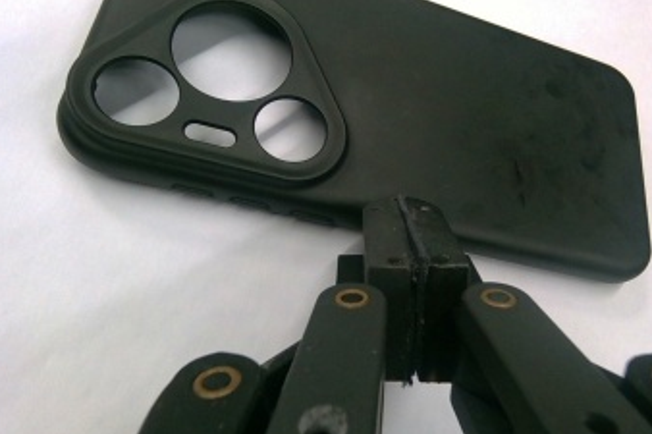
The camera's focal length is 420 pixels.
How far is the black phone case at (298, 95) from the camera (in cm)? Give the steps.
True size ≈ 16.2 cm
Edge pixels: (84, 51), (642, 166)
Size in pixels = sqrt((642 - 84)^2 + (166 - 51)^2) = 570 px
Depth = focal length * true size / size in pixels = 420 * 16.2 / 570 = 11.9 cm
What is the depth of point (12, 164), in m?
0.10
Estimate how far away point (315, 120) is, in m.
0.11
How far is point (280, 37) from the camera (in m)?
0.11
